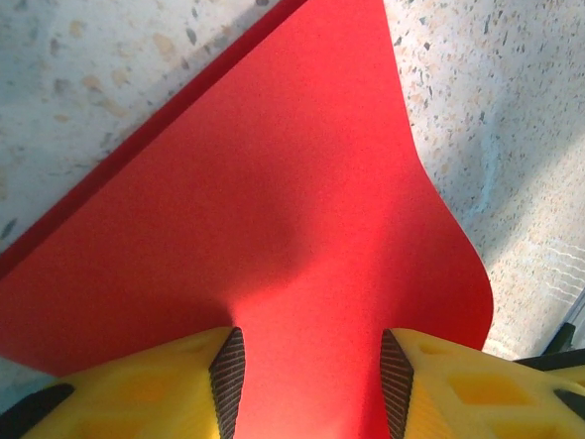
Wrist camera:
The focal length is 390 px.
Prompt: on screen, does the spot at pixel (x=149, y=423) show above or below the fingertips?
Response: Below

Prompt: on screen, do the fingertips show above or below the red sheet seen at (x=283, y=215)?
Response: Below

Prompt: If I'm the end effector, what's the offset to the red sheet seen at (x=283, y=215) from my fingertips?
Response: Left by 1 cm, up by 3 cm, forward by 1 cm

